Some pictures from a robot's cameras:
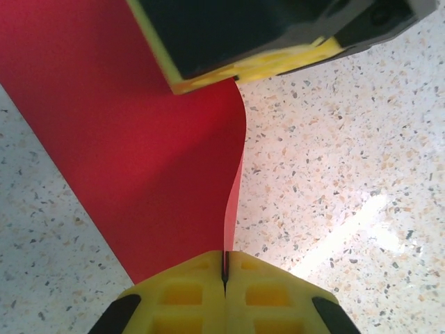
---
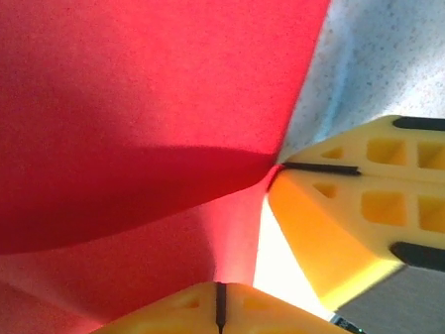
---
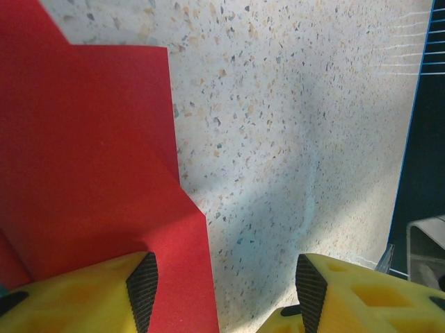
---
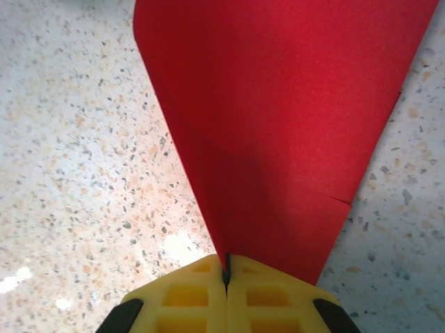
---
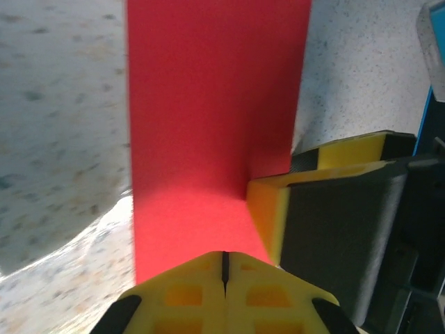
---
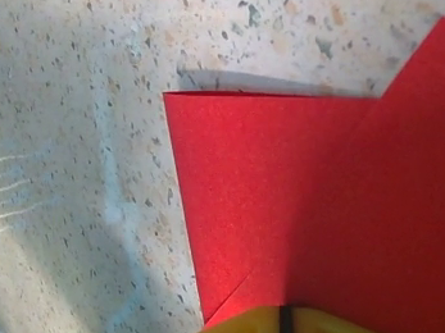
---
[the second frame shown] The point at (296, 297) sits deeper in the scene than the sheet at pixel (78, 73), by 15.5 centimetres.
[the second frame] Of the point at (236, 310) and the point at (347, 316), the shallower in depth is the point at (236, 310).
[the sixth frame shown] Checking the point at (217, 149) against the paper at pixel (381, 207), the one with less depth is the paper at pixel (381, 207).
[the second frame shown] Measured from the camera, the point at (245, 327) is 6.9 centimetres away.
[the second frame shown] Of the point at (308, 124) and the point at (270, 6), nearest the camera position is the point at (270, 6).
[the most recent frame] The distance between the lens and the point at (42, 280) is 27.1 centimetres.
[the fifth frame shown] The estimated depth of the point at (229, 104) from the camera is 13.1 centimetres.
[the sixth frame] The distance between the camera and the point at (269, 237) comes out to 9.2 centimetres.
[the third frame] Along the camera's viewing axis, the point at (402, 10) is 30.6 centimetres out.
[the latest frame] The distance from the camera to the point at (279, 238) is 8.9 centimetres.
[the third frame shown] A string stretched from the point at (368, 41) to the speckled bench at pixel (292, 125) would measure 14.5 centimetres.
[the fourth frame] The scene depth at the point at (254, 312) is 5.7 centimetres.
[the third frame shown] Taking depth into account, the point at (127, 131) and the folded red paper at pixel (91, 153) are 1.2 centimetres apart.
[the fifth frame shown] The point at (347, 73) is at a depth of 21.6 centimetres.
